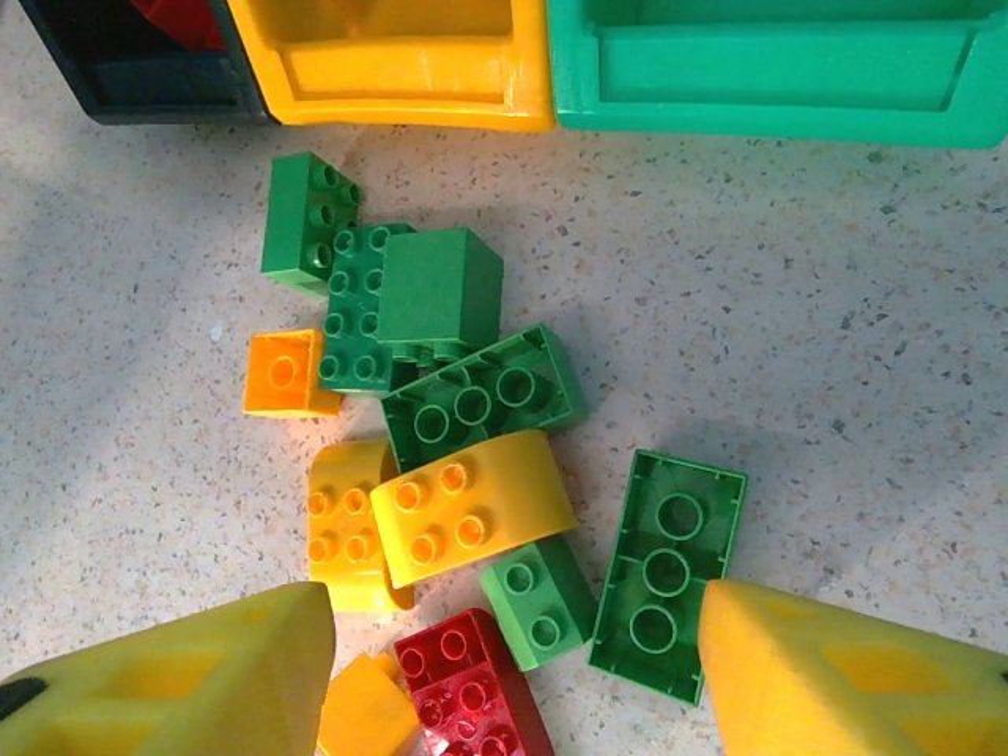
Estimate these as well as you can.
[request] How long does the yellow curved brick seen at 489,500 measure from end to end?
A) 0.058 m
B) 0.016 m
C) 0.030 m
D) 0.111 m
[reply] A
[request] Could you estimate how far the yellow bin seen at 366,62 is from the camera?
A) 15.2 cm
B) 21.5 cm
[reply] B
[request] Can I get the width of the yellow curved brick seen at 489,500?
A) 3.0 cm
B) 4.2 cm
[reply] A
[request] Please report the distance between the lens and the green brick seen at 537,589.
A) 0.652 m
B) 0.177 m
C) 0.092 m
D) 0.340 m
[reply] B
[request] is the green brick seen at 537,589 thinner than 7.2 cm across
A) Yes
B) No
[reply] A
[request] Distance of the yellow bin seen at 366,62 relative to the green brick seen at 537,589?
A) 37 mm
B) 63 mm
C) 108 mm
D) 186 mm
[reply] D
